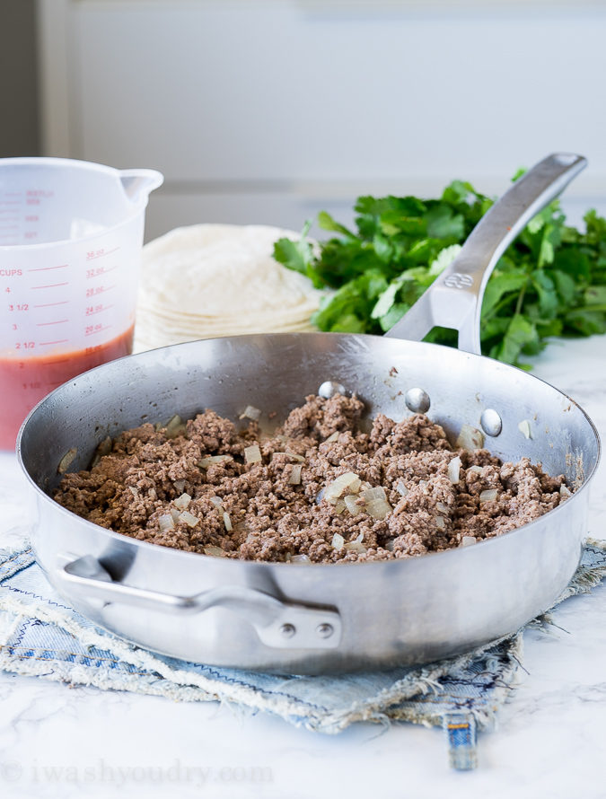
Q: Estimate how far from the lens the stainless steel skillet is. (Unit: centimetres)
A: 59.2
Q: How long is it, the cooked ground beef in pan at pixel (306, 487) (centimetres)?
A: 26.7
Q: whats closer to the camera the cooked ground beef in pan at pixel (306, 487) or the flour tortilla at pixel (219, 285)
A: cooked ground beef in pan
